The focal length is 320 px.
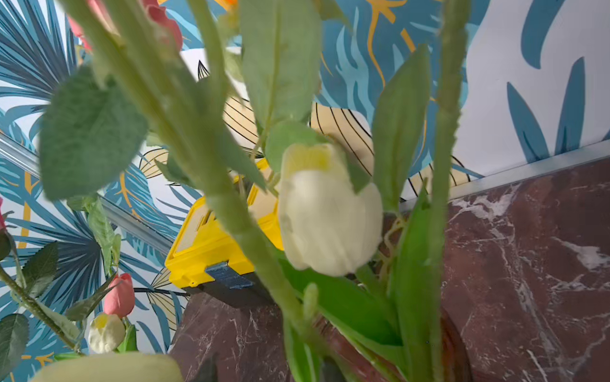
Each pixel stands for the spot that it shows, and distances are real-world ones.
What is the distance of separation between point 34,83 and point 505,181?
76.9cm

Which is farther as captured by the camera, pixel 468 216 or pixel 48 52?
pixel 48 52

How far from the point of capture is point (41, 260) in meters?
0.259

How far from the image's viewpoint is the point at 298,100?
10.9 cm

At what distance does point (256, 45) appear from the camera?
0.109 meters

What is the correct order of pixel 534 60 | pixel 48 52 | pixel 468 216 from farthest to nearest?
pixel 48 52
pixel 468 216
pixel 534 60

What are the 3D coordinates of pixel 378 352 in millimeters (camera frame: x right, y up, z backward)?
(31, -67, -149)

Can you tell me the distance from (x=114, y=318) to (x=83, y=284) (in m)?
0.579

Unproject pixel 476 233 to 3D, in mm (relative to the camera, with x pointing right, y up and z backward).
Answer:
(198, -46, -408)

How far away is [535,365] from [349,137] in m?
0.303

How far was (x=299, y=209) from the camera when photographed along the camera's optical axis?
0.092 meters

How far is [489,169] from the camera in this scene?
45.9 cm

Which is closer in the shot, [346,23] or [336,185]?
[336,185]

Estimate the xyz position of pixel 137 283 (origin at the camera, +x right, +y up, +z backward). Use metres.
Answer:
(-0.468, -0.238, -0.845)

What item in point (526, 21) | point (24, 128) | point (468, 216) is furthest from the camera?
point (24, 128)

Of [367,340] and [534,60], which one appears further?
[534,60]

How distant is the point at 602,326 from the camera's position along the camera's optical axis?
0.961 ft

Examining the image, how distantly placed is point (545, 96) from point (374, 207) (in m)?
0.367

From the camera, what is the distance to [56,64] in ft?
1.615

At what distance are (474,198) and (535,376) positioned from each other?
0.194 metres

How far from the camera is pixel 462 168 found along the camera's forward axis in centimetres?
46.7

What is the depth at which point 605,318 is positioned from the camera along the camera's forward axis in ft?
0.968

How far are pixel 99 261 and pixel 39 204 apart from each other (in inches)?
7.61
